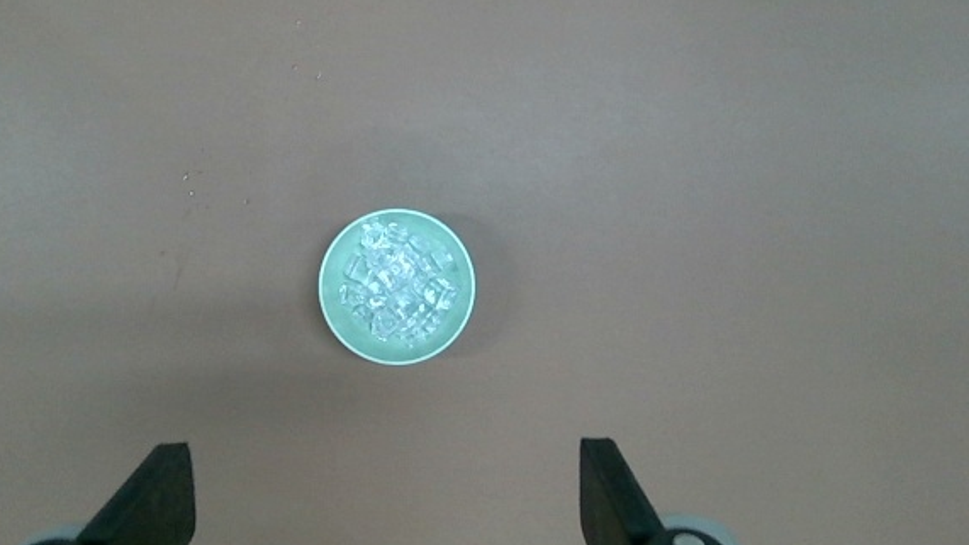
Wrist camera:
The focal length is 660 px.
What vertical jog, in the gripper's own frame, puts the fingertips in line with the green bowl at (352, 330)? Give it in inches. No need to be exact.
Down: 4 in
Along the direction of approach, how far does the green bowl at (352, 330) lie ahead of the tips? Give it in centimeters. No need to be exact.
42 cm
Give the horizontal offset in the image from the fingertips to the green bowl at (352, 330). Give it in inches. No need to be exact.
Left: 2 in
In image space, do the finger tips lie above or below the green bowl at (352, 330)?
Below
